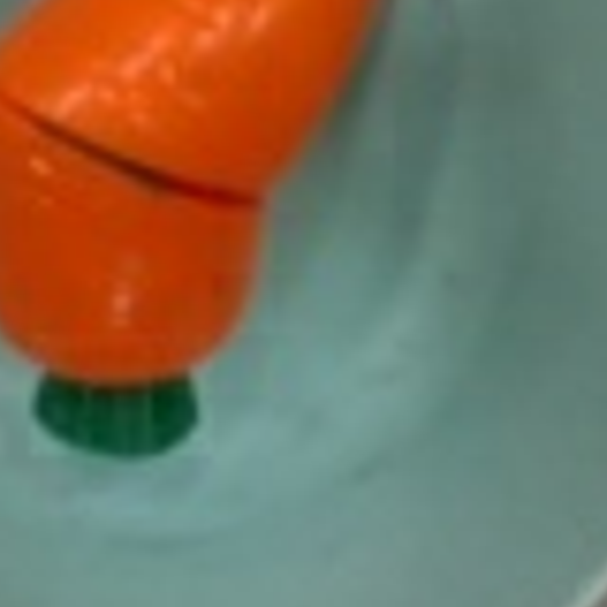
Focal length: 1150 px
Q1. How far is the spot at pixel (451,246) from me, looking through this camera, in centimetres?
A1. Around 15.7 centimetres

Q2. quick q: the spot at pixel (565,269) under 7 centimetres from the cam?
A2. No

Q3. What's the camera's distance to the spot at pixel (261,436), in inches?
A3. Around 6.6 inches

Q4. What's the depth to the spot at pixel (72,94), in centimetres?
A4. Around 11.9 centimetres

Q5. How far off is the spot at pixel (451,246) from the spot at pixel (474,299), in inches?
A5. Around 0.3 inches

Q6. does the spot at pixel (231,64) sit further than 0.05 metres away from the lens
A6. Yes

